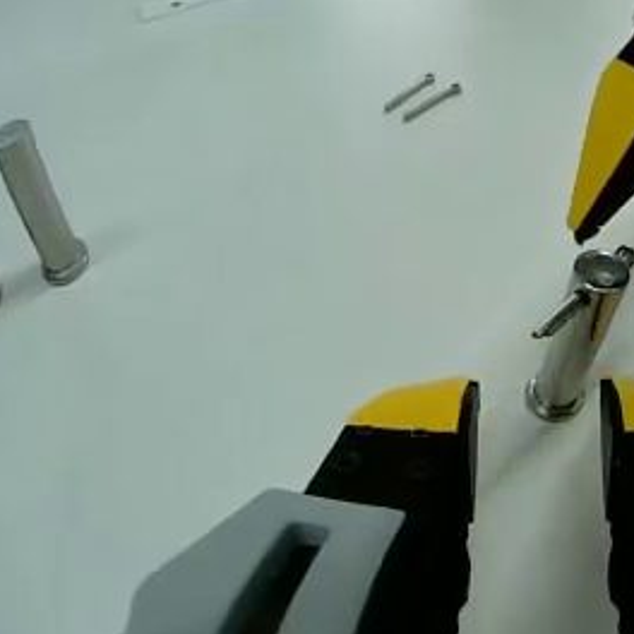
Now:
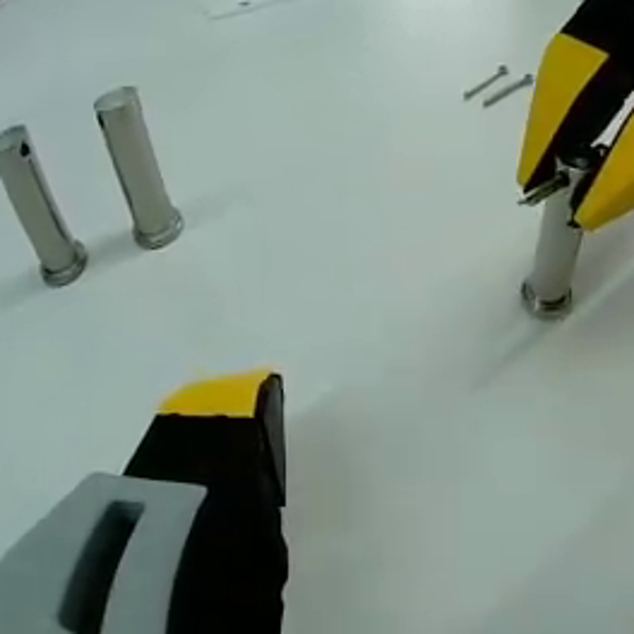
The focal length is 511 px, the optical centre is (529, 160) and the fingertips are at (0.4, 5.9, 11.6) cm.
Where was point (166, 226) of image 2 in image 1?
[72, 261]
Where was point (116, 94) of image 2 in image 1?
[9, 130]
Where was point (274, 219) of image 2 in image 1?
[178, 255]
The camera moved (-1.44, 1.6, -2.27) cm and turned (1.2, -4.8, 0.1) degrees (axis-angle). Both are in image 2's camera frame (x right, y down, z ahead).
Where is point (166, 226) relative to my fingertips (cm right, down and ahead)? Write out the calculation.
Same point in image 1: (72, 261)
Lens distortion: too large to triangulate
Depth ≈ 17.4 cm
Right of the camera ≈ -15.3 cm
Down from the camera ≈ 2.8 cm
From the fingertips = (right, down, depth) - fingertips = (-15.3, 2.8, 17.4) - (0.4, 5.9, 11.6) = (-15.7, -3.1, 5.8) cm
Between the fingers? no
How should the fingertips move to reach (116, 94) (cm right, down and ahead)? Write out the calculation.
Same point in image 1: (9, 130)
Lens distortion: too large to triangulate
Depth ≈ 14.5 cm
Right of the camera ≈ -15.7 cm
Down from the camera ≈ -2.5 cm
From the fingertips = (right, down, depth) - fingertips = (-15.7, -2.5, 14.5) - (0.4, 5.9, 11.6) = (-16.1, -8.4, 2.9) cm
Between the fingers? no
